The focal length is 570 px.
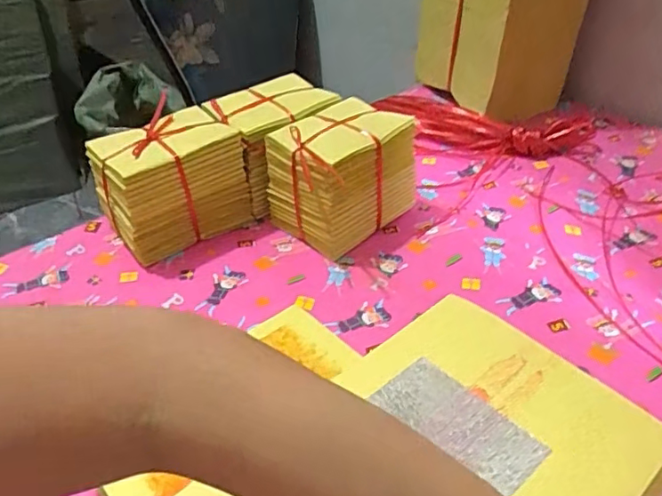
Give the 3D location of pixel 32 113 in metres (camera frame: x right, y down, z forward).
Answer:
(-1.017, -0.459, 1.951)

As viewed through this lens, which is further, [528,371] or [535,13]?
[535,13]

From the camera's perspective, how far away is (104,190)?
710 mm

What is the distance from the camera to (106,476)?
0.197 metres

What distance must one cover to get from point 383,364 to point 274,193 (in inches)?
17.01

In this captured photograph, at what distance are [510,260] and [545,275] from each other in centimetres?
4.7

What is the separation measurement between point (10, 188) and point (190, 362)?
2.288 metres

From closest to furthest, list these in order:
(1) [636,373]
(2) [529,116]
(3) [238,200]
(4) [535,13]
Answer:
(1) [636,373] < (3) [238,200] < (4) [535,13] < (2) [529,116]

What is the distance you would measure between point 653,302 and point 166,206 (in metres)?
0.568

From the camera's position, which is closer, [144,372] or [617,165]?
[144,372]

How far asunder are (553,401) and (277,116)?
0.521 m

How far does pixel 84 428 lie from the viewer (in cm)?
17.5

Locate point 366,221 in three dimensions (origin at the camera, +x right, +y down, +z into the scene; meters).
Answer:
(0.045, -0.033, 0.725)

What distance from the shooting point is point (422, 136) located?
2.952 ft

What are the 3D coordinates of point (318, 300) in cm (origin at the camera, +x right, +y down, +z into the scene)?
(-1.4, 5.9, 64.8)

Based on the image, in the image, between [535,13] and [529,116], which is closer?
[535,13]

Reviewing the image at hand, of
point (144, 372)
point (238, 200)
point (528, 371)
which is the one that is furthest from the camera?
point (238, 200)

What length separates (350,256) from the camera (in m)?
0.709

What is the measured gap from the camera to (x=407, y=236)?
0.740m

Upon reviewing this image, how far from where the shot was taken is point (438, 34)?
42.62 inches

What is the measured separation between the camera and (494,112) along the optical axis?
0.947 m

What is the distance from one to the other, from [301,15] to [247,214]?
83.1 centimetres

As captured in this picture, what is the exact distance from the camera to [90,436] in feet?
0.576
